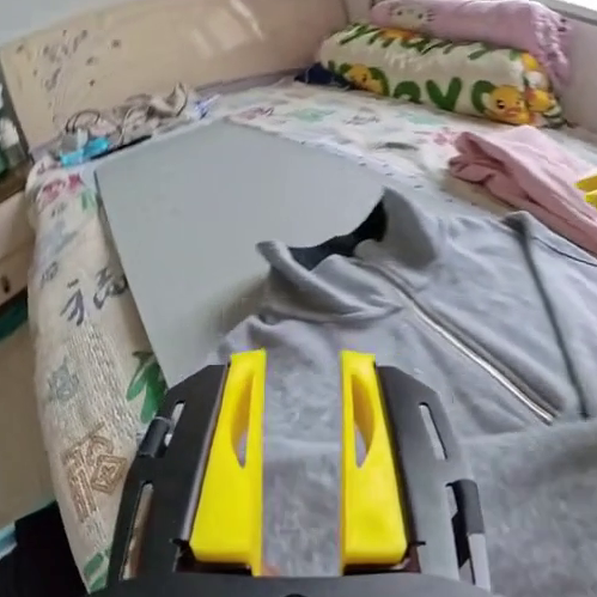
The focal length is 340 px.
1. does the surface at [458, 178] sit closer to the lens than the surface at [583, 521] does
No
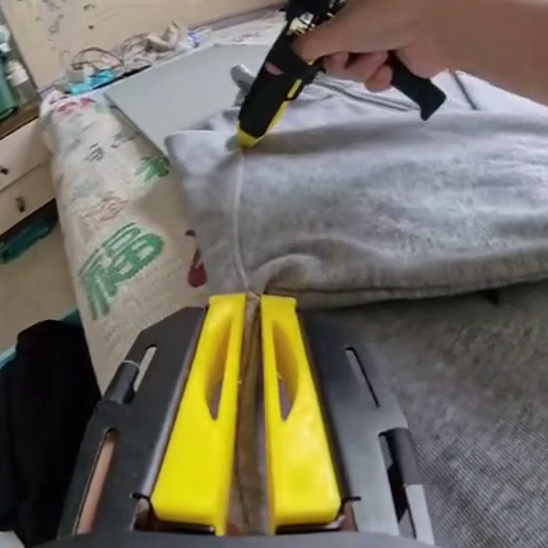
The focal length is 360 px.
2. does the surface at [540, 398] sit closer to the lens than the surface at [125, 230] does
Yes
